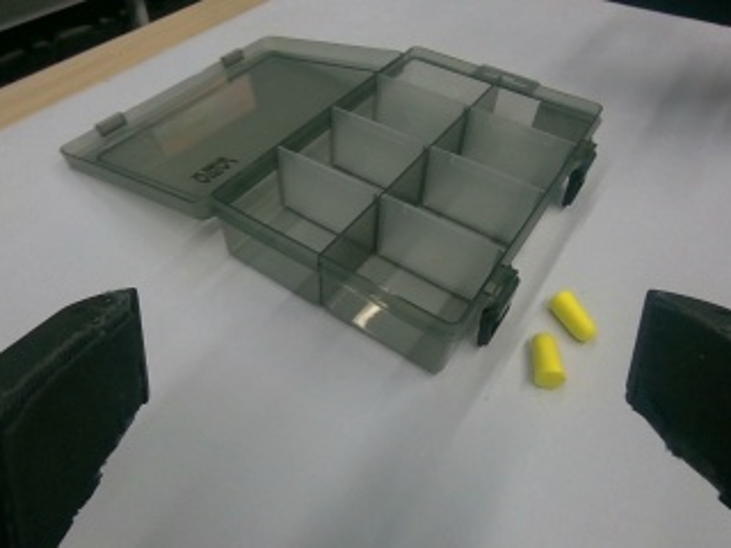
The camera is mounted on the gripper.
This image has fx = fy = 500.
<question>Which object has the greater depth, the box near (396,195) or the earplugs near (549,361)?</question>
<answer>The box</answer>
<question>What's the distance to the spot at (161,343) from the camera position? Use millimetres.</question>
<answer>228mm</answer>
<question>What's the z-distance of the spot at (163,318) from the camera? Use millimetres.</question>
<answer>236mm</answer>
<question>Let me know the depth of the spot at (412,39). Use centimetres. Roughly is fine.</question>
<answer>44cm</answer>
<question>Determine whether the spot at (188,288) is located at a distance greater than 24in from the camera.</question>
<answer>No</answer>
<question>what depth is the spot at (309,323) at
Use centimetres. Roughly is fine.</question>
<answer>24cm</answer>
